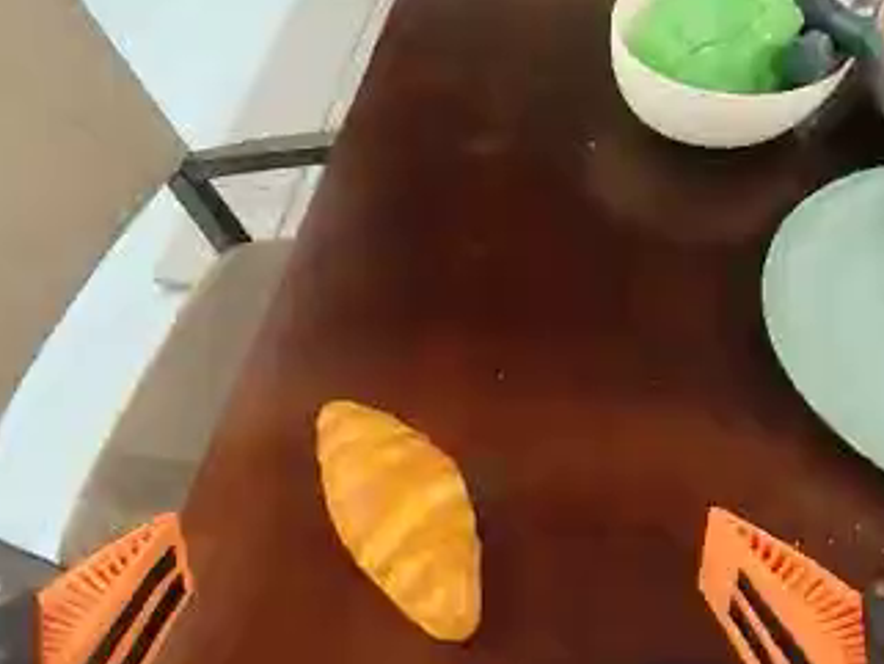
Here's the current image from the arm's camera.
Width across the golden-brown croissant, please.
6.6 cm
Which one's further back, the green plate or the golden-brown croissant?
the green plate
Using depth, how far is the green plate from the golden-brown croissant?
29.3 cm
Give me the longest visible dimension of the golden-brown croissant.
12.2 cm
